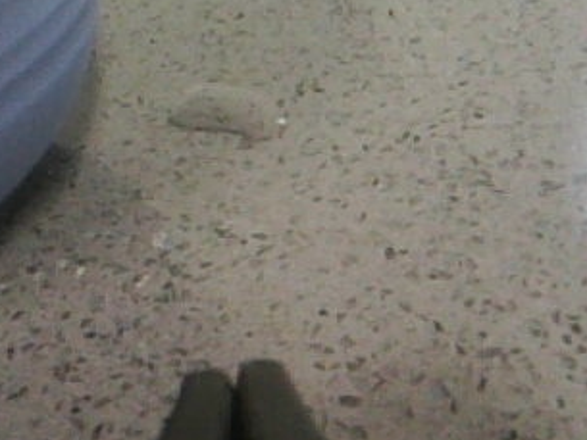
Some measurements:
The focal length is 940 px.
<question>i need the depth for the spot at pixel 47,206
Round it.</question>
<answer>Estimated at 0.21m.</answer>
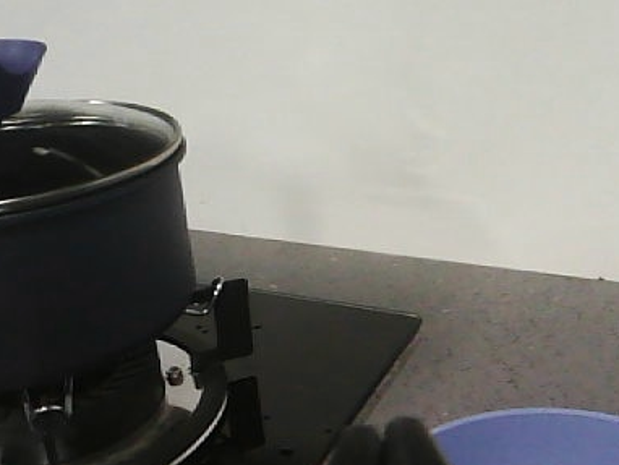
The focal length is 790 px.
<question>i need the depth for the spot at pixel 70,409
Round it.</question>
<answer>Estimated at 0.37m.</answer>
